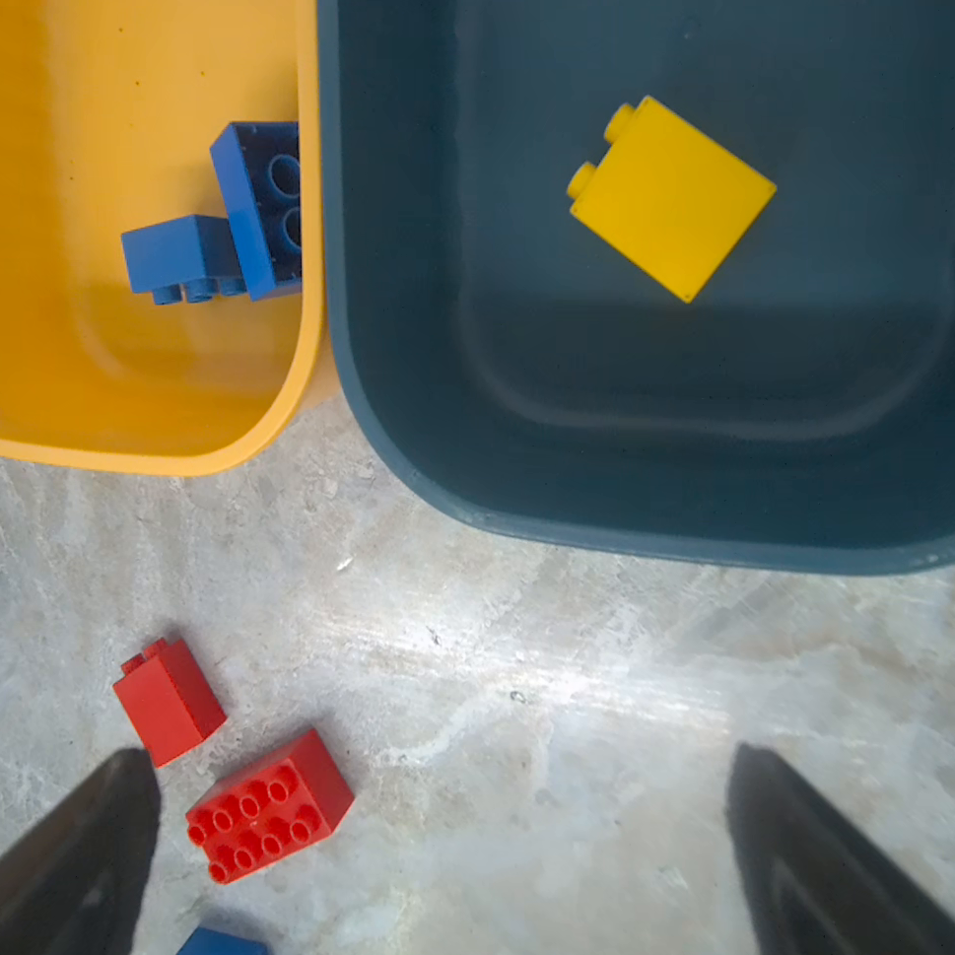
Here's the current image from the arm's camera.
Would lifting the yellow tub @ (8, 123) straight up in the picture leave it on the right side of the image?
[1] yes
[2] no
2
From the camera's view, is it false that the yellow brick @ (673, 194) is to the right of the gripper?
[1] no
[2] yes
1
